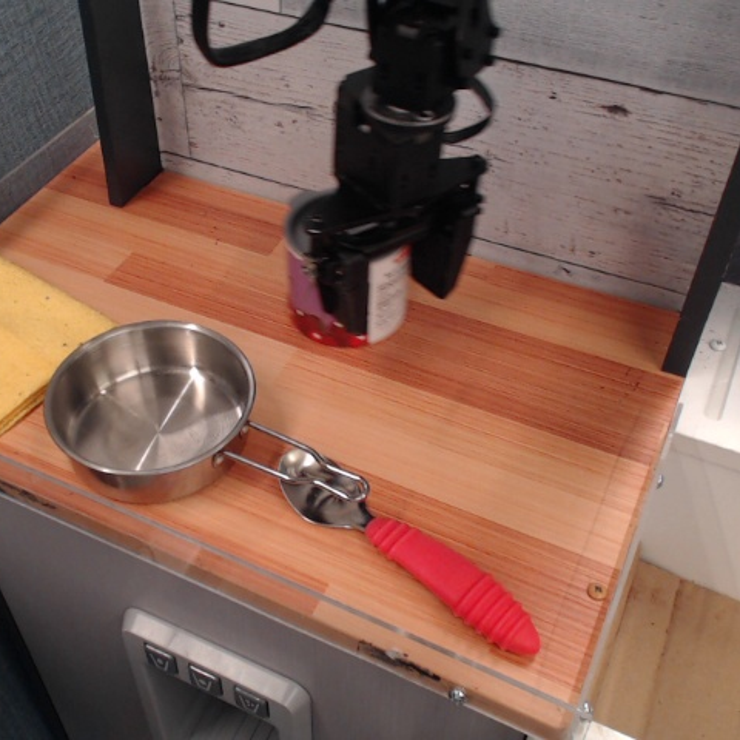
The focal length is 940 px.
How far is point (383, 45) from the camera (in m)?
0.380
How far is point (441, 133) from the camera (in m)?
0.406
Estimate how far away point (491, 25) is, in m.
0.386
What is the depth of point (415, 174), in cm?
41.3
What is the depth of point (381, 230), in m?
0.435
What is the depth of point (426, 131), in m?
0.400
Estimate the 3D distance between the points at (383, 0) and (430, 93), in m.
0.046
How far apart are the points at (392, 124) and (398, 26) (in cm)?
3.8
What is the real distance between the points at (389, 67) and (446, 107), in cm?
3.0
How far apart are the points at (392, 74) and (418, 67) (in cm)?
1.3
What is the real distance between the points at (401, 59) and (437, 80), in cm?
1.7
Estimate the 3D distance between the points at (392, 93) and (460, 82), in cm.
2.8
